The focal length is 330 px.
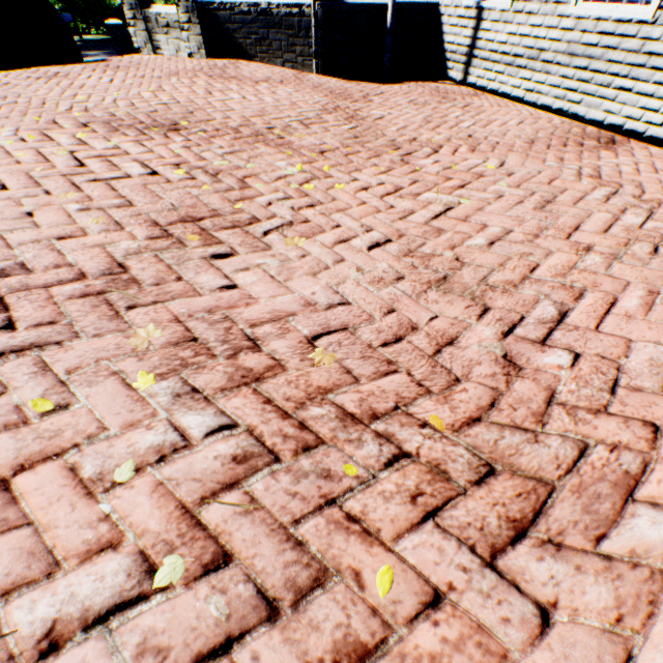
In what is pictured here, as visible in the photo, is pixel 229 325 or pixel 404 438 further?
pixel 229 325

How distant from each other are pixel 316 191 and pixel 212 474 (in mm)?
2308

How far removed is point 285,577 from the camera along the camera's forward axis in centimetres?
99

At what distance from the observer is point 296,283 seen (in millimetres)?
1917

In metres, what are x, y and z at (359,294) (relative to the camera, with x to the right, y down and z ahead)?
(0.16, -0.21, 1.88)

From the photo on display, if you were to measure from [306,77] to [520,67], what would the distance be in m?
3.33

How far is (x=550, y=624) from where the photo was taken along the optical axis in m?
0.95

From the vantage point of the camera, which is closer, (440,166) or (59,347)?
(59,347)

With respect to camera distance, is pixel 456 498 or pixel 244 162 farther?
pixel 244 162

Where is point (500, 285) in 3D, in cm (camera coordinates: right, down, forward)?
(103, -28, 201)

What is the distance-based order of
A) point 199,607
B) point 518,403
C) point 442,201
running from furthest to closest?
point 442,201
point 518,403
point 199,607

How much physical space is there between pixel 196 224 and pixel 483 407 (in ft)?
6.84

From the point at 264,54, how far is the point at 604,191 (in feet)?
19.2

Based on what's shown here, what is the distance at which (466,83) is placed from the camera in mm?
5855

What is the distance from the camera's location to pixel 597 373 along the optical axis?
158 cm

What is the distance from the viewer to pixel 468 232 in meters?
2.42

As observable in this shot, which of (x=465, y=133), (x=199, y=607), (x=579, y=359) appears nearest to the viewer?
(x=199, y=607)

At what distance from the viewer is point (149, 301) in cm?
175

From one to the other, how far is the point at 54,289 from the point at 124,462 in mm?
1171

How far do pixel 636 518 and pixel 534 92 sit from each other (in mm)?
5936

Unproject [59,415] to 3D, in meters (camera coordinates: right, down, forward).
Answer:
(-1.06, 0.33, 1.30)

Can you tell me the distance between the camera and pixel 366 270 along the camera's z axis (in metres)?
2.04

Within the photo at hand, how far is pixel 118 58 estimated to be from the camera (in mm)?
6293
